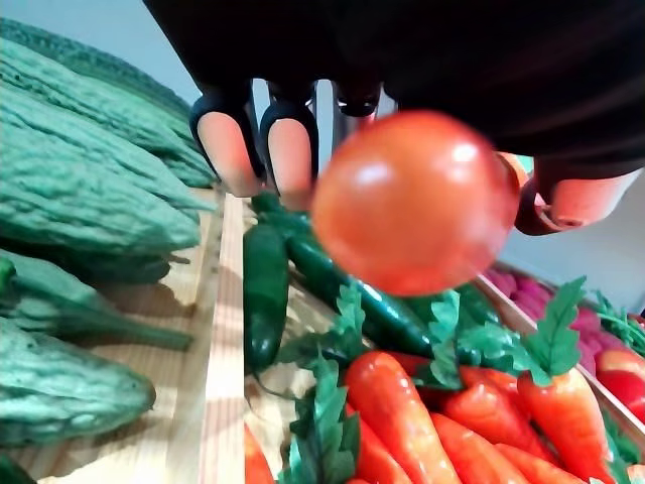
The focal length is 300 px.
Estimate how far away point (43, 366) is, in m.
0.117
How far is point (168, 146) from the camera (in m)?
0.286
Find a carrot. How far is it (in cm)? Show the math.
Location: (381, 392)
Edges: (382, 441), (424, 408)
Size in pixels = √((424 − 382)² + (441 − 408)²) = 53 px
Physical size ≈ 2.9 cm
Distance = focal length × physical size ÷ size in pixels = 300 × 2.9 ÷ 53 = 16.4 cm
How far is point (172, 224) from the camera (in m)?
0.168
